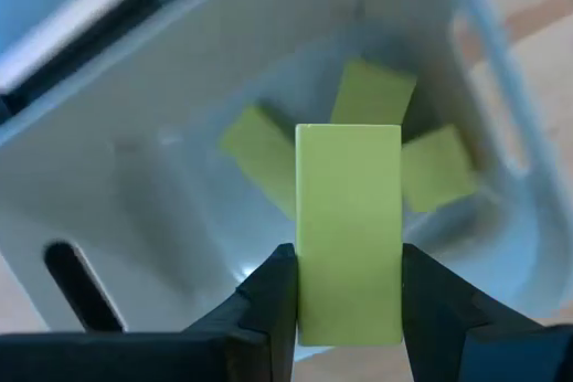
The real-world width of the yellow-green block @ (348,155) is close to 1.1 inches.
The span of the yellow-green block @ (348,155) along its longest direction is 2.3 inches.
